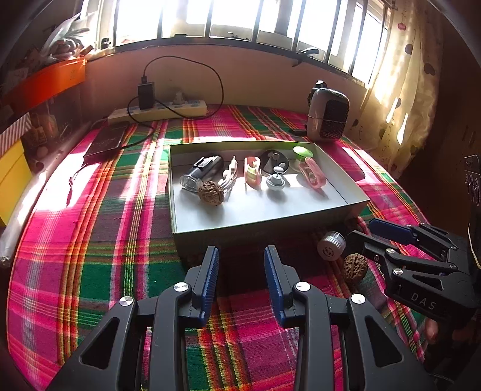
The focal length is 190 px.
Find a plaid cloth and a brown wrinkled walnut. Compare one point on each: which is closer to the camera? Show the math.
Plaid cloth: pixel (96, 250), depth ≈ 14.4 cm
Brown wrinkled walnut: pixel (211, 193), depth ≈ 19.1 cm
Comparison: 14.4 < 19.1
Answer: plaid cloth
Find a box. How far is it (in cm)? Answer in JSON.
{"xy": [251, 213], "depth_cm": 20.9}
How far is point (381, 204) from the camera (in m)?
0.268
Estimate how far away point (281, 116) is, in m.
0.510
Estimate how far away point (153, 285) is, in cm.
13.6
